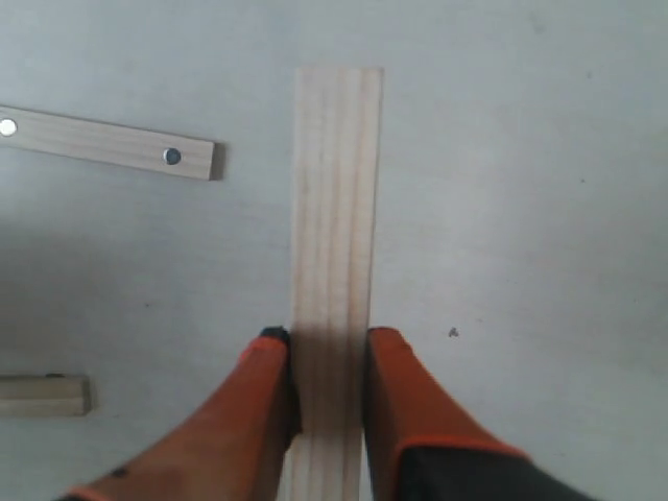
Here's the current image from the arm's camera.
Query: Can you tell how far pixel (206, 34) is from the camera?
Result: 22.6 centimetres
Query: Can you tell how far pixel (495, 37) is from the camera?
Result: 22.0 centimetres
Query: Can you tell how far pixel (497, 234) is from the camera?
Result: 23.3 centimetres
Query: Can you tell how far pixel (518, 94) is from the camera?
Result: 22.3 centimetres
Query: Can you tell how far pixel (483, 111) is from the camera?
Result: 22.5 centimetres
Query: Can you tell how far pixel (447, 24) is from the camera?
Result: 22.0 centimetres
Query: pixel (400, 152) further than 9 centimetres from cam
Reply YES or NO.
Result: YES
